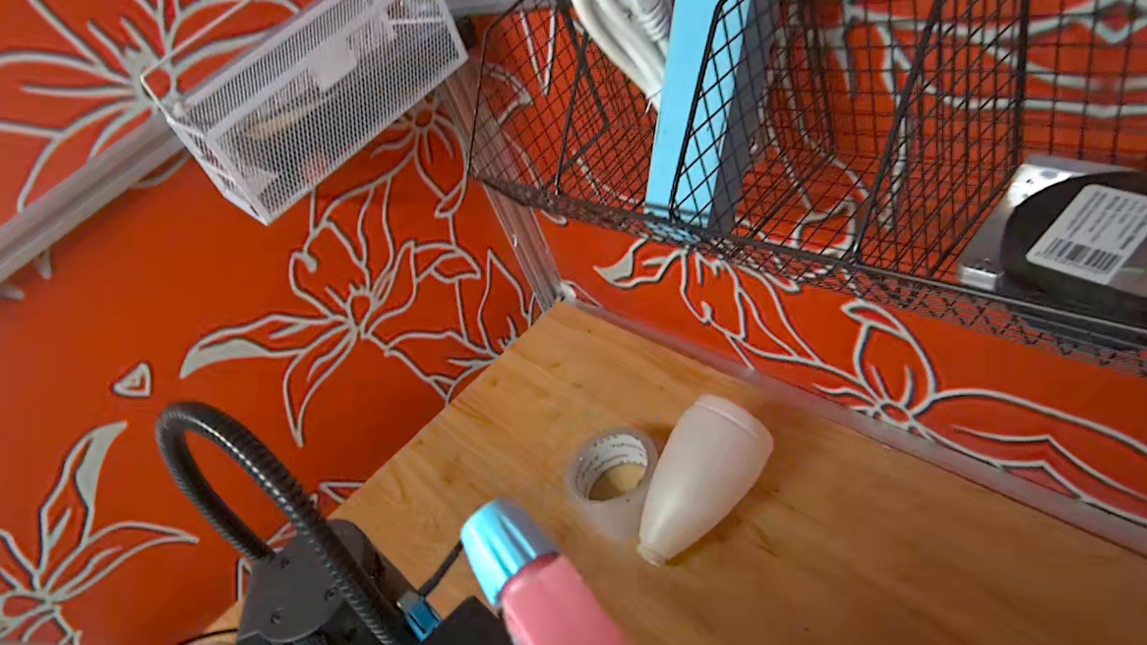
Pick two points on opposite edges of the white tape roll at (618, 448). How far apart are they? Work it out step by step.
Actual size ≈ 10.1 cm
Opposite edges: (595, 529), (621, 429)
Apparent size = √((621 − 595)² + (529 − 429)²) = 103 px
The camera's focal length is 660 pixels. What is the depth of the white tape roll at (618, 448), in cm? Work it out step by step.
Depth = focal length × actual size / apparent size = 660 × 10.1 / 103 = 64.7 cm
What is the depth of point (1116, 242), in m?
0.267
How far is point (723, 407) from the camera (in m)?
0.572
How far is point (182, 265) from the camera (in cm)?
69.9
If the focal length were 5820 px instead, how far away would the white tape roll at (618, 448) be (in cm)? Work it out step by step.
Depth = focal length × actual size / apparent size = 5820 × 10.1 / 103 = 570.7 cm
